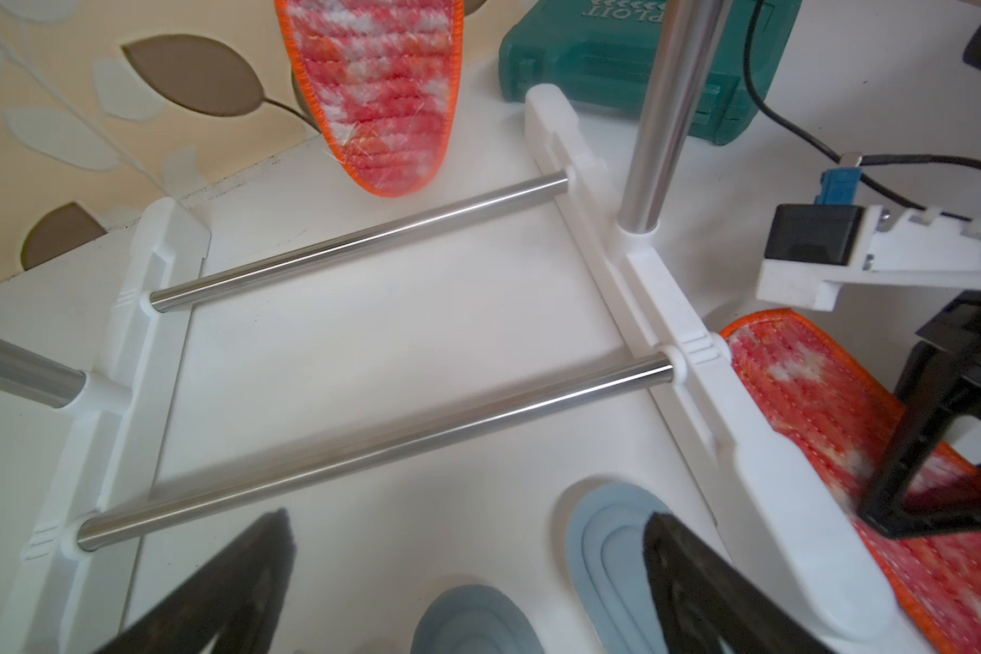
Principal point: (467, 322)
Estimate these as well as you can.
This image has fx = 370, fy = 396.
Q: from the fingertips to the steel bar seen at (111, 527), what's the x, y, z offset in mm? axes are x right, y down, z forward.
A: -202, 56, 110
